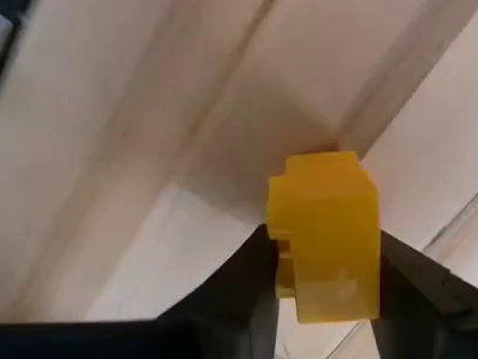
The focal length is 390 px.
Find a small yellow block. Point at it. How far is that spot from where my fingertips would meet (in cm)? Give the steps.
Where the fingertips would meet: at (325, 241), depth ≈ 10.9 cm
Small yellow block: at (324, 228), depth ≈ 8.2 cm
Forward = object depth - fingertip depth = 8.2 - 10.9 = -2.7 cm
Right of the fingertips ≈ -0.3 cm
Down from the fingertips ≈ -0.7 cm
Distance = sqrt(forward^2 + right^2 + down^2) = sqrt((-2.7)^2 + (-0.3)^2 + (-0.7)^2) = 2.8 cm
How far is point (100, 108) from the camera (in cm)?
10.4
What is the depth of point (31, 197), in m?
0.112
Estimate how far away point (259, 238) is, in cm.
9.5
